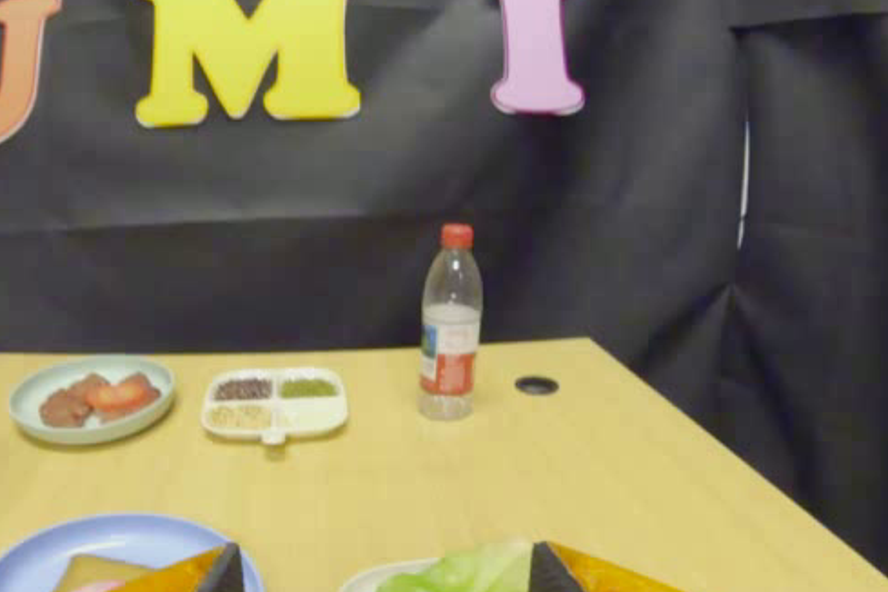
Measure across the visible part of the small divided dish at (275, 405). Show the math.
True span ≈ 15.9 cm
Opposite edges: (202, 410), (345, 402)
Apparent span = √((345 − 202)² + (410 − 402)²) = 143 px
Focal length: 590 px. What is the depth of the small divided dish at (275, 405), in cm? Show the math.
Depth = focal length × true span ÷ apparent span = 590 × 15.9 ÷ 143 = 65.6 cm
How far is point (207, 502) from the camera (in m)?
0.460
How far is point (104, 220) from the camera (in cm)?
81.7
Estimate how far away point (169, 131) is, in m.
0.813
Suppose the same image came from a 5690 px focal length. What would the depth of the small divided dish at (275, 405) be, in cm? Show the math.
Depth = focal length × true span ÷ apparent span = 5690 × 15.9 ÷ 143 = 632.7 cm
